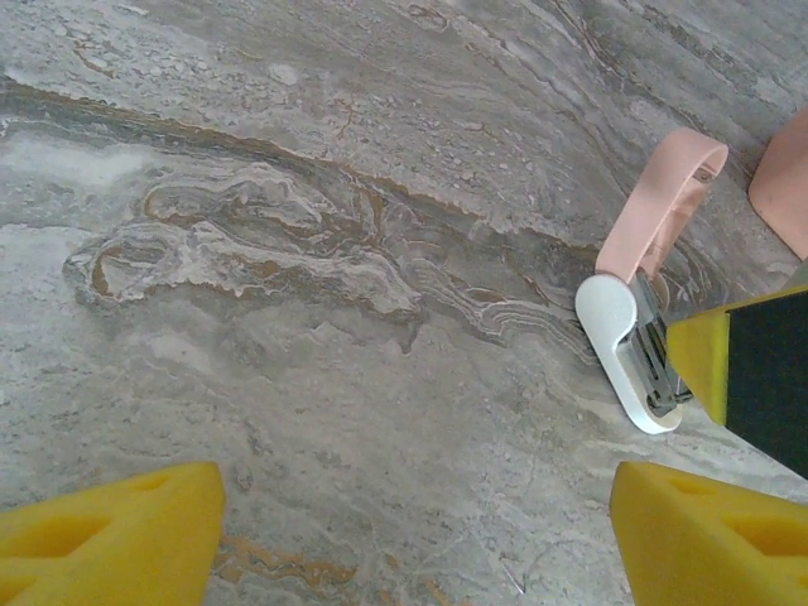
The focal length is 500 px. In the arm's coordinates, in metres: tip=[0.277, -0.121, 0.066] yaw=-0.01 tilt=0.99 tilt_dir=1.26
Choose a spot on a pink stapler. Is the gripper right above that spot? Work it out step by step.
Pink stapler: at (778, 188)
Going straight down, the gripper lands at: (336, 511)
Error right in the picture ~ 0.249 m
Error up in the picture ~ 0.185 m
Picture right, in the arm's axes = (cos(yaw), sin(yaw)) = (cos(-0.01), sin(-0.01)) = (1.000, -0.010)
Picture up, in the arm's axes = (-sin(yaw), cos(yaw)) = (0.010, 1.000)
Move = error right * picture right + error up * picture up = 0.249 * (1.000, -0.010) + 0.185 * (0.010, 1.000) = (0.251, 0.183) m
Target = tip + move = (0.277, -0.121) + (0.251, 0.183) = (0.528, 0.062) m
Distance to move = sqrt(0.251**2 + 0.183**2) = 0.311 m
Lined up (within 0.02 m)? 0.311 >= 0.02, so no
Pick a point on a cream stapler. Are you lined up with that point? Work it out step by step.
Cream stapler: at (621, 303)
Going straight down, the gripper lands at: (336, 511)
Error right in the picture ~ 0.096 m
Error up in the picture ~ 0.073 m
Picture right, in the arm's axes = (cos(yaw), sin(yaw)) = (cos(-0.01), sin(-0.01)) = (1.000, -0.010)
Picture up, in the arm's axes = (-sin(yaw), cos(yaw)) = (0.010, 1.000)
Move = error right * picture right + error up * picture up = 0.096 * (1.000, -0.010) + 0.073 * (0.010, 1.000) = (0.097, 0.072) m
Target = tip + move = (0.277, -0.121) + (0.097, 0.072) = (0.374, -0.049) m
Distance to move = sqrt(0.097**2 + 0.072**2) = 0.121 m
Lined up (within 0.02 m)? 0.121 >= 0.02, so no
